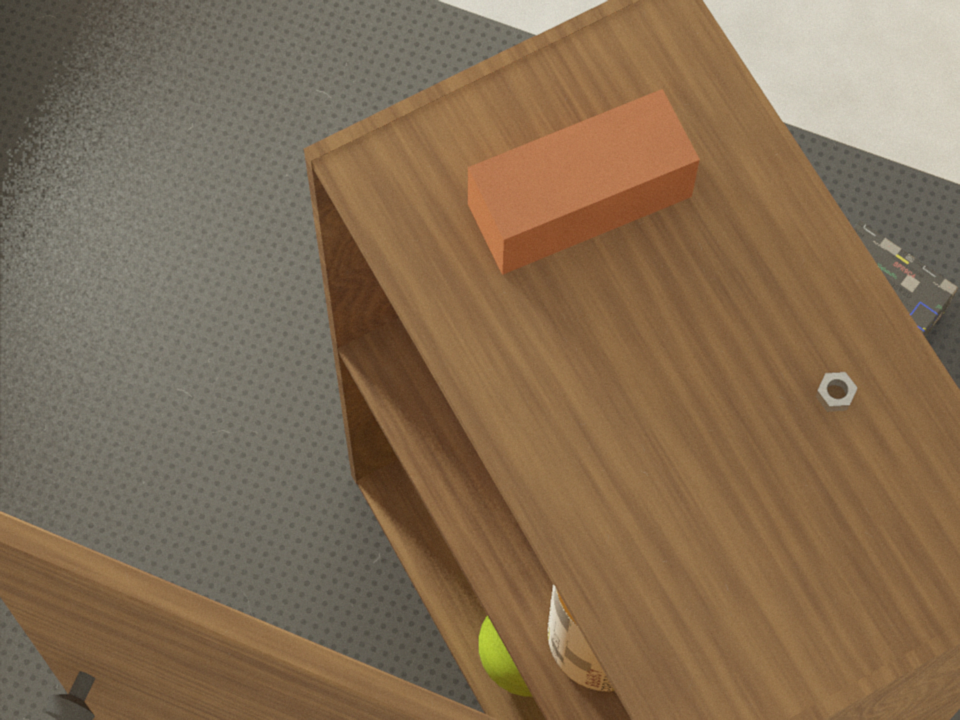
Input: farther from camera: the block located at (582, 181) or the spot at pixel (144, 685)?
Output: It's the spot at pixel (144, 685).
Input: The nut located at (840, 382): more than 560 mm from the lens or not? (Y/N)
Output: Y
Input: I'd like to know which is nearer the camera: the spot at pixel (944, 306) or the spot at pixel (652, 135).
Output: The spot at pixel (652, 135), it seems.
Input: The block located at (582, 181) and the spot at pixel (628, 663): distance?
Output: Roughly 224 mm.
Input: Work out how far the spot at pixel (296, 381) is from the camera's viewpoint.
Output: Depth: 1678 mm.
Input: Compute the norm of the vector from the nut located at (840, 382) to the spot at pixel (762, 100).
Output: That's roughly 152 mm.
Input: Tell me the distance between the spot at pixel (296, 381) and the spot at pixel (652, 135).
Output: Around 602 mm.
